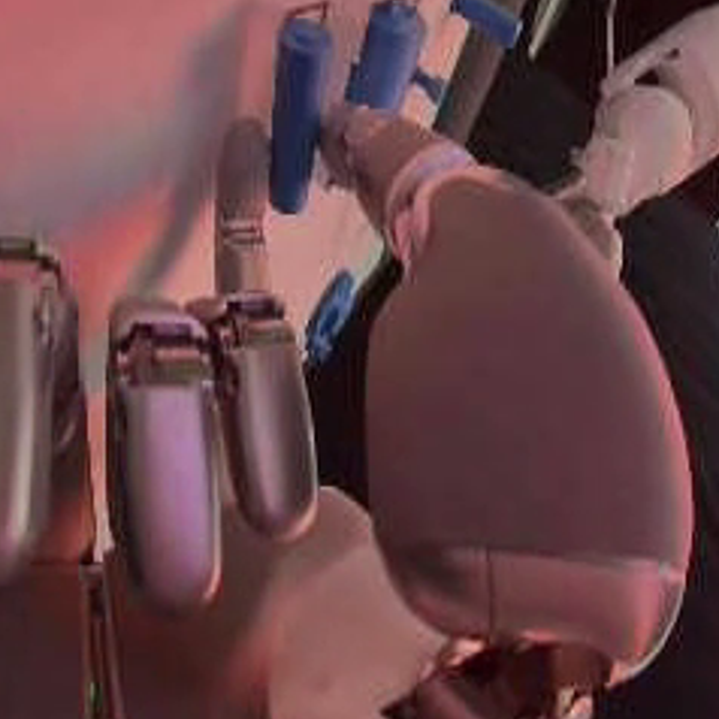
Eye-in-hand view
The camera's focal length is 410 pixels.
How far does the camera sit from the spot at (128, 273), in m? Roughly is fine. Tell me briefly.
The camera is 0.11 m from the spot at (128, 273).
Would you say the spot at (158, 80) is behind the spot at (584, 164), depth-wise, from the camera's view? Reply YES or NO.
NO
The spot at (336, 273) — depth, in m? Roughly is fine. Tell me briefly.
Looks like 0.34 m.
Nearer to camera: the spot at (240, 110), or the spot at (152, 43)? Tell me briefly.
The spot at (152, 43), by the look of it.
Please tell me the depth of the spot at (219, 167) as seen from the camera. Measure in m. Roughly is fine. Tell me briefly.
Close to 0.12 m.
